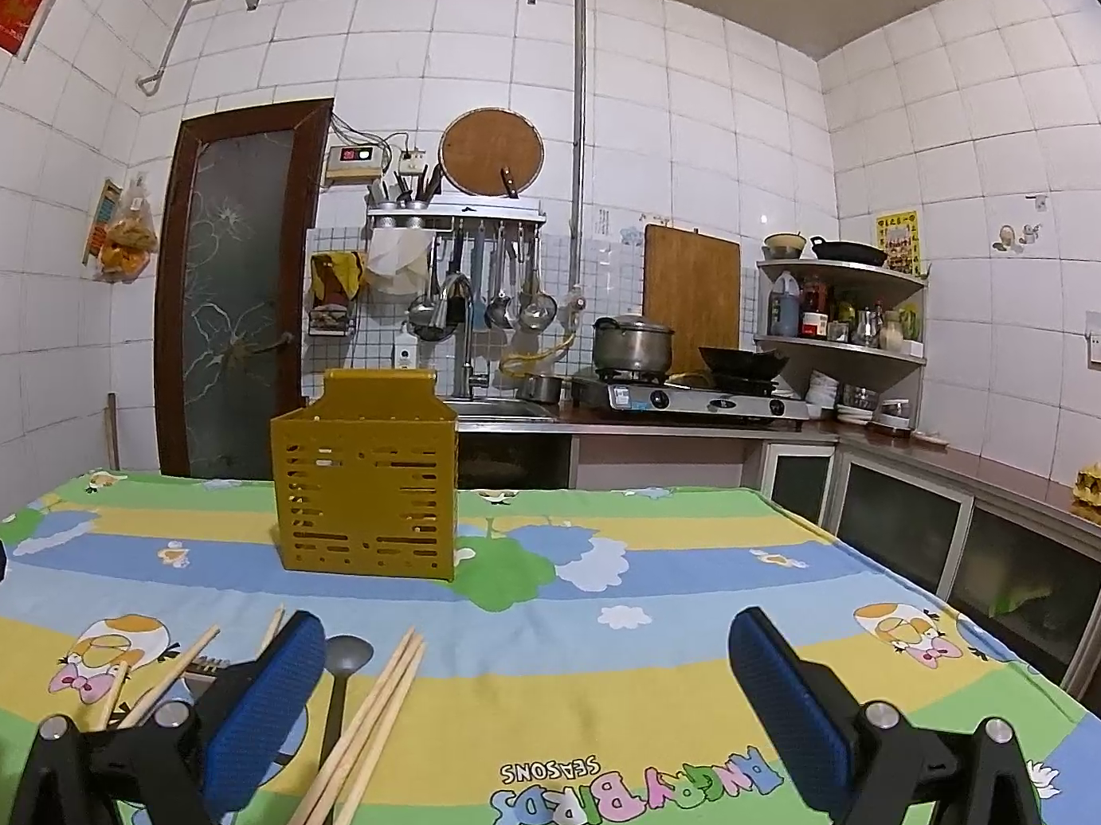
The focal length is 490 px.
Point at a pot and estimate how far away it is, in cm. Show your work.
Location: (626, 342)
Opposite edges: (593, 342), (671, 347)
Size in the image = sqrt((671 - 593)^2 + (347 - 342)^2) = 78 px
Actual size: about 23.3 cm
Distance from the camera = focal length * actual size / size in the image = 490 * 23.3 / 78 = 146.4 cm
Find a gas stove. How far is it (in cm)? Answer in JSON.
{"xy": [675, 400], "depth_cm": 128.9}
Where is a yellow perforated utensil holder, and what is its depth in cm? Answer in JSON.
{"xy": [365, 460], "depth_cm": 36.8}
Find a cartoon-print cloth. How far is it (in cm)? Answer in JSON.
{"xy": [582, 802], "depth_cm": 18.2}
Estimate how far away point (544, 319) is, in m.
1.595
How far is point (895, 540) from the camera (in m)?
1.149
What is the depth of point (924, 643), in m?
0.274
